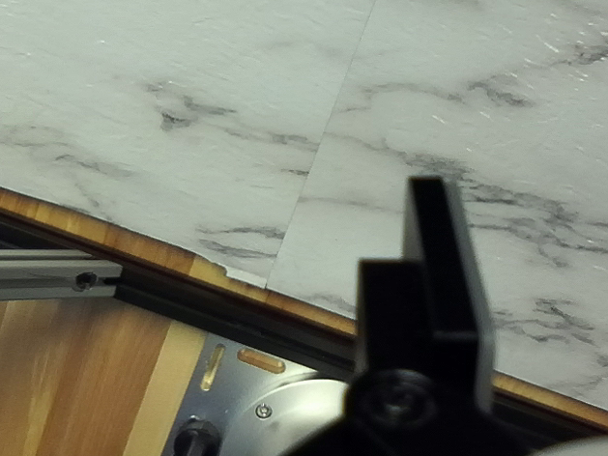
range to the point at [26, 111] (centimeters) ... 54
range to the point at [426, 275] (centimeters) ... 12
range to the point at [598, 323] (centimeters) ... 57
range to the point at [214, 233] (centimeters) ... 56
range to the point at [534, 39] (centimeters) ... 52
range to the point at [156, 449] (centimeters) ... 61
